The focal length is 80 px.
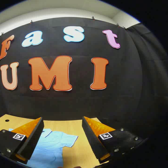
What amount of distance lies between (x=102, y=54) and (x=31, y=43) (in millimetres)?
641

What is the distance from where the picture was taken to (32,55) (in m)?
0.47

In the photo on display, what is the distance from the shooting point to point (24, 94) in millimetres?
492

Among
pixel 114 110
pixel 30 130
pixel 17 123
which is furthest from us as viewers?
pixel 114 110

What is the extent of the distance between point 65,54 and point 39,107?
1.855ft

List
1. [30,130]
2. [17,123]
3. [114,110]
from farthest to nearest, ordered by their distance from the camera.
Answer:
[114,110]
[17,123]
[30,130]

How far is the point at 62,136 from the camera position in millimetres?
402

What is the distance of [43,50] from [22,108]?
0.65m

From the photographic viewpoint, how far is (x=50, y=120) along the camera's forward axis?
0.60 metres

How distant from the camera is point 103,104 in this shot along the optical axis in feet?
2.28

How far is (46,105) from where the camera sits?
559 millimetres

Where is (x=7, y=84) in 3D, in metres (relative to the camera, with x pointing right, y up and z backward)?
(-0.703, -0.003, -0.425)

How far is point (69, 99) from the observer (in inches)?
23.60

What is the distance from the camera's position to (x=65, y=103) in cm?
59.7

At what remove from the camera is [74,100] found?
2.006ft

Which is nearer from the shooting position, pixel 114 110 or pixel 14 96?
pixel 14 96

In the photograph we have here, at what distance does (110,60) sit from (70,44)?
0.37 meters

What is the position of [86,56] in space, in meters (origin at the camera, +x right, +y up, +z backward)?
(0.030, 0.253, -0.577)

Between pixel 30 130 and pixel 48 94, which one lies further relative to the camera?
pixel 48 94

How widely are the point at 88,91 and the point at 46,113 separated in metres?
0.44

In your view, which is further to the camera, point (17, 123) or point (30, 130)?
point (17, 123)

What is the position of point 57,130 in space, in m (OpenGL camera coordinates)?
(-0.184, -0.433, -0.475)

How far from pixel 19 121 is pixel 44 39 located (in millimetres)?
939
